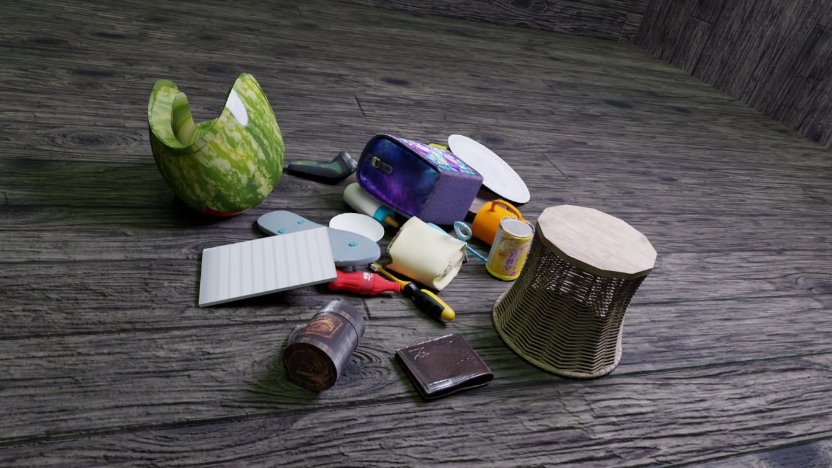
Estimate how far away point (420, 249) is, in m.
1.032
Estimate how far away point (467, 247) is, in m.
1.099
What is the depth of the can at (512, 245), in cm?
112.0
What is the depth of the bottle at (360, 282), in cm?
100.0
